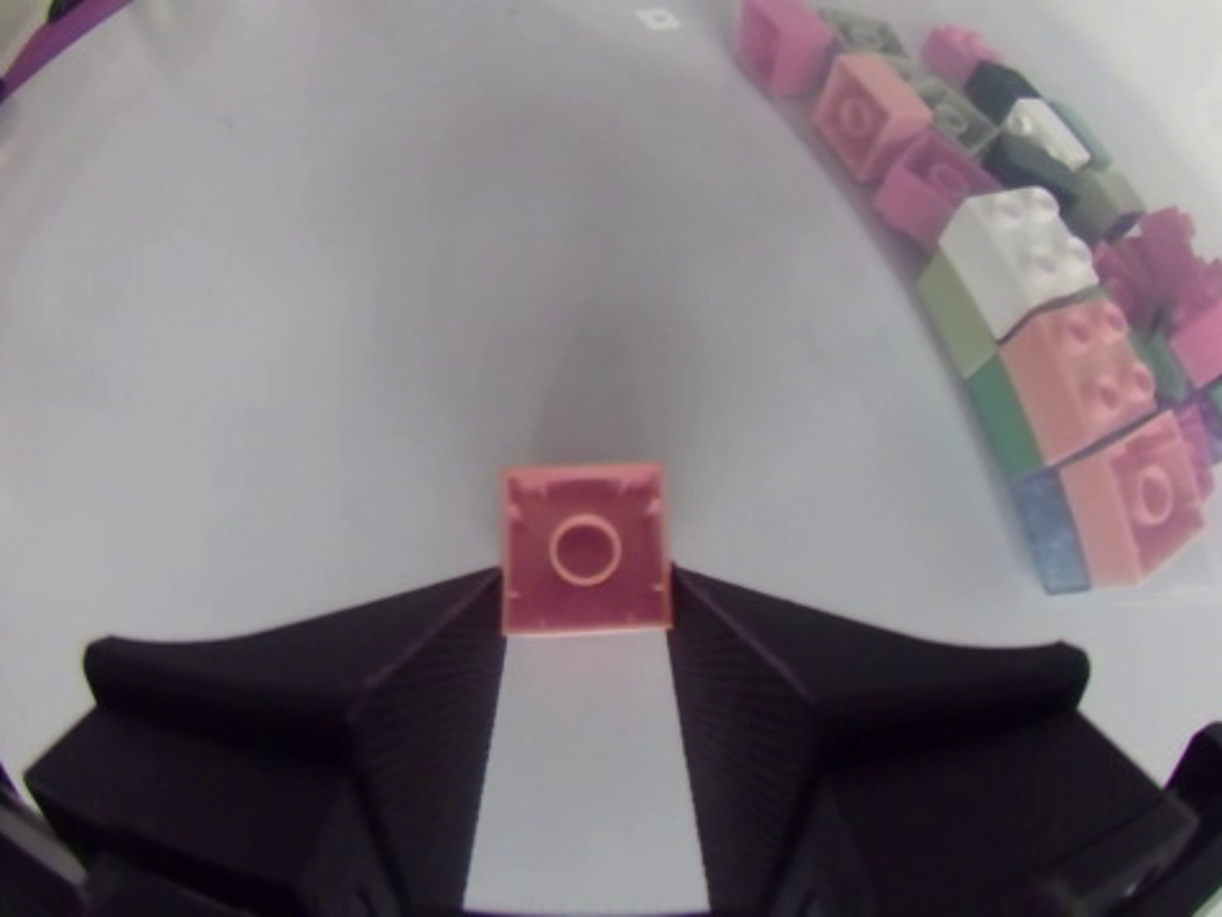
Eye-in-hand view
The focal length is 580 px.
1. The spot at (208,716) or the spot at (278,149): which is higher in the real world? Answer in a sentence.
The spot at (208,716) is higher.
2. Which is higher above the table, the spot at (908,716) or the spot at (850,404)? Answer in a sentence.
It's the spot at (908,716).
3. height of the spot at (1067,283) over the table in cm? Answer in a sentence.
Its height is 4.8 centimeters.
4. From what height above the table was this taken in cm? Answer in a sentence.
It's 12.9 centimeters up.
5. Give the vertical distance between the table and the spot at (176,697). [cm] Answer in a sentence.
Its height is 8.9 centimeters.
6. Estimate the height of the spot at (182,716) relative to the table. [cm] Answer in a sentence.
It's 8.7 centimeters up.
